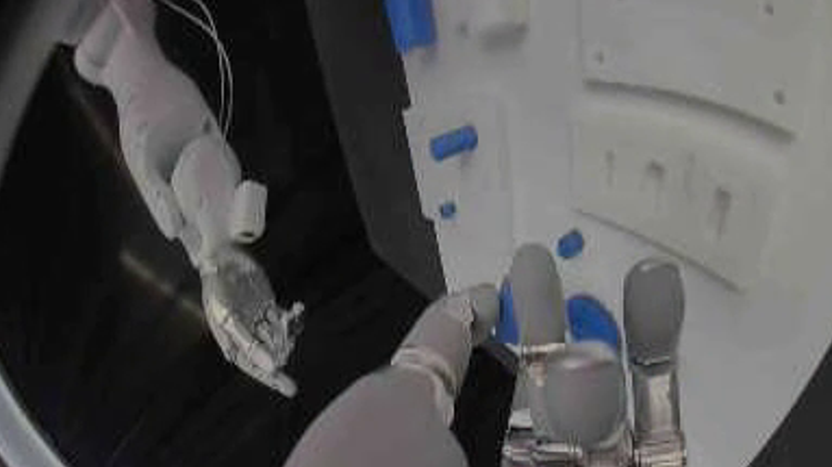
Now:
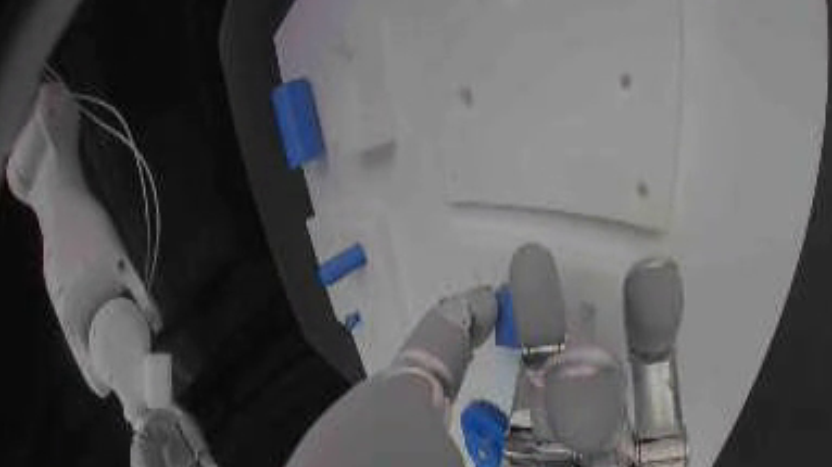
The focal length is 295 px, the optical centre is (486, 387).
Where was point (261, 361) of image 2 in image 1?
[320, 280]
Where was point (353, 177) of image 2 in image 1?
[467, 62]
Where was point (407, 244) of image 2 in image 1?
[527, 128]
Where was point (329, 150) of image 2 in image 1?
[440, 37]
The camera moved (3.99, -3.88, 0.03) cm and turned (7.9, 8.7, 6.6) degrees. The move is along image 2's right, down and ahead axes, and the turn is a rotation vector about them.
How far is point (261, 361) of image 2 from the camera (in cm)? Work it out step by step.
Same point in image 1: (320, 280)
Lens distortion: too large to triangulate
Depth by eye ≈ 101.5 cm
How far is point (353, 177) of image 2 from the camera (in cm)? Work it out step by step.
Same point in image 1: (467, 62)
Lens distortion: too large to triangulate
Depth by eye ≈ 19.4 cm
